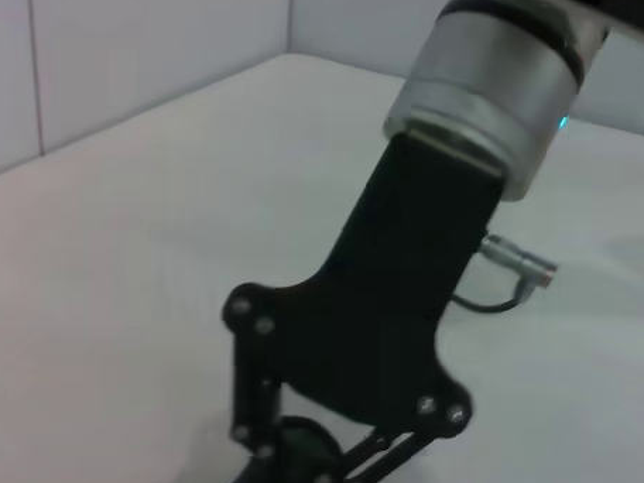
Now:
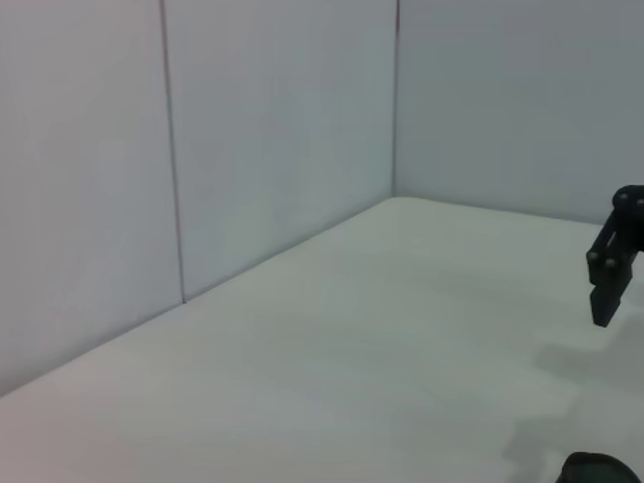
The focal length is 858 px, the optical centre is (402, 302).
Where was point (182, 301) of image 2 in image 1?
[40, 153]
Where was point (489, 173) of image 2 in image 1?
[391, 36]
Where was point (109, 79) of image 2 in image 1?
out of view
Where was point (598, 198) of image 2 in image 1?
hidden
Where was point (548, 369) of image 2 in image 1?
hidden
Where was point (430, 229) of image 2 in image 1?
[324, 93]
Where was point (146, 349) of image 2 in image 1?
out of view
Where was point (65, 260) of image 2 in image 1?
out of view
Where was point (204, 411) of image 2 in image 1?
[58, 282]
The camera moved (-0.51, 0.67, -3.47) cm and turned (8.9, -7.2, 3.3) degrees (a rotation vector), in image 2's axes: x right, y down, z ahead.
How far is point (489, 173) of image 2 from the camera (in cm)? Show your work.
Same point in image 1: (391, 36)
Lens distortion: small
Corrected for the turn = (391, 36) rotated by (-8.9, 7.2, -3.3) degrees = (487, 174)
Parallax in x = 487 - 489 = -2 px, too small to triangulate
Estimated depth ~ 95.8 cm
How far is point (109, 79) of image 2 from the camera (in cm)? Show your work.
Same point in image 1: out of view, so can't triangulate
Estimated depth ~ 57.6 cm
